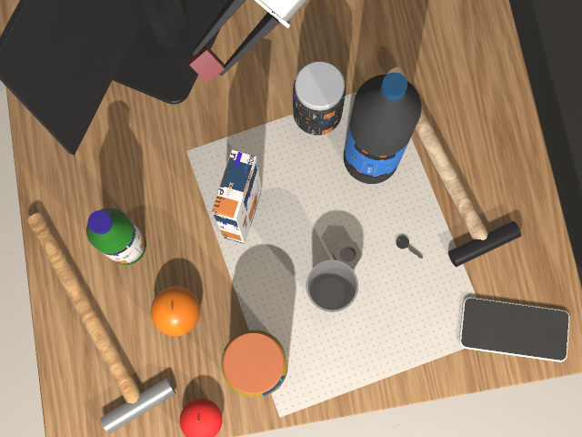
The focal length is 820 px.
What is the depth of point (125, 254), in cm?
118.0
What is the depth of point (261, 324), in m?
1.24
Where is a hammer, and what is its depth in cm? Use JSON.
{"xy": [461, 199], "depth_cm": 124.8}
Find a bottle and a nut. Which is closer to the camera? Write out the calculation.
Bottle: at (115, 236), depth ~ 111.6 cm
Nut: at (348, 246), depth ~ 124.0 cm
Depths: 111.6 < 124.0
Closer: bottle
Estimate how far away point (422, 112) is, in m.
1.28
